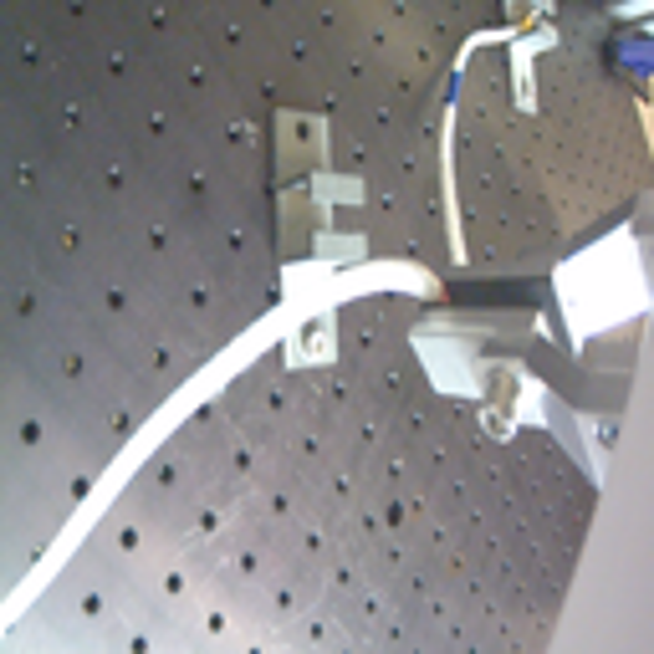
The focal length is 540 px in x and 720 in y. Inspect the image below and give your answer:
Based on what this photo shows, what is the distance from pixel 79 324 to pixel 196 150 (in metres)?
0.072

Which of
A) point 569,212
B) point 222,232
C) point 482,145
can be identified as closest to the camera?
point 222,232

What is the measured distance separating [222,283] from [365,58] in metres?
0.123

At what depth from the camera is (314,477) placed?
250 mm

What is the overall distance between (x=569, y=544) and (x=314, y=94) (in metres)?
0.329

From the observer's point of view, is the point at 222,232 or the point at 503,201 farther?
the point at 503,201

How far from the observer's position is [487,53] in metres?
0.340

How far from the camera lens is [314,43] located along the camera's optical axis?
25.3cm

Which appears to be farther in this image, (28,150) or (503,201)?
(503,201)

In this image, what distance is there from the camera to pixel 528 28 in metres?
0.342

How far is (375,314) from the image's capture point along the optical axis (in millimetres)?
273

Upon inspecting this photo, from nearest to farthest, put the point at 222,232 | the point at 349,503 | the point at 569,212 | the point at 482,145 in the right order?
the point at 222,232
the point at 349,503
the point at 482,145
the point at 569,212

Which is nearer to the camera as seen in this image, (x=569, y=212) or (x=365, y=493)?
(x=365, y=493)

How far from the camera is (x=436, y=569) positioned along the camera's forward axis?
0.301 metres

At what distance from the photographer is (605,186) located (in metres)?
0.448

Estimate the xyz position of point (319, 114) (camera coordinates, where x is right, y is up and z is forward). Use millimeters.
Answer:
(-2, 78, 254)

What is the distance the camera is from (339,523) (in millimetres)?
259

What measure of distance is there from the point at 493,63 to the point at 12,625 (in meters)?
0.363

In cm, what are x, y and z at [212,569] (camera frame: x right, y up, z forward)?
(-4.7, -7.5, 21.8)

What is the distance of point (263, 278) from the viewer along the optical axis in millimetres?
235

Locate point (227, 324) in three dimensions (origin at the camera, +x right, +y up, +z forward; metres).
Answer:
(-0.040, 0.002, 0.224)

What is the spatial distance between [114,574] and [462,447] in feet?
0.669

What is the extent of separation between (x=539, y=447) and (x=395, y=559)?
14.6 centimetres
